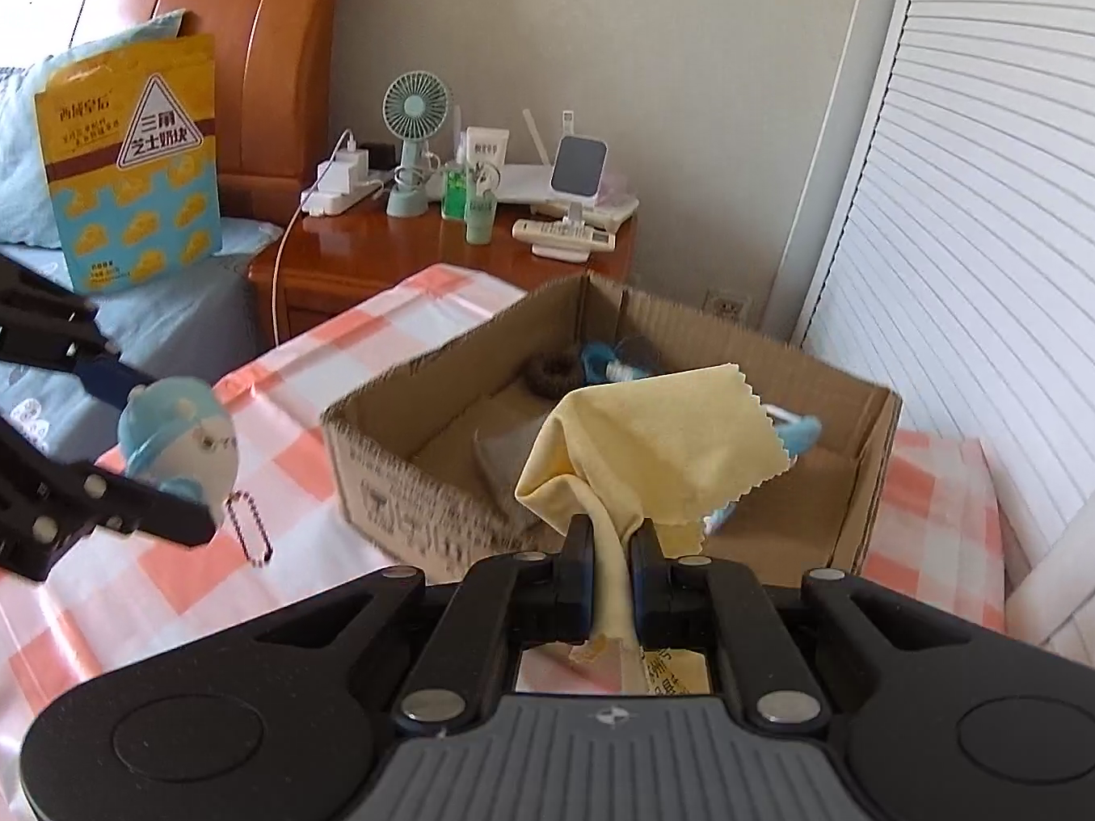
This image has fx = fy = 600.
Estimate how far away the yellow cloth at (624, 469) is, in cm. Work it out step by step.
True span ≈ 5.0 cm
Opposite edges: (553, 410), (701, 532)
Span in pixels = √((701 − 553)² + (532 − 410)²) = 192 px
Distance from the camera = focal length × true span / span in pixels = 600 × 5.0 / 192 = 15.6 cm
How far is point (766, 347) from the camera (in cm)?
40.2
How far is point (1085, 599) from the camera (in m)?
0.262
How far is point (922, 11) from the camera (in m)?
0.638
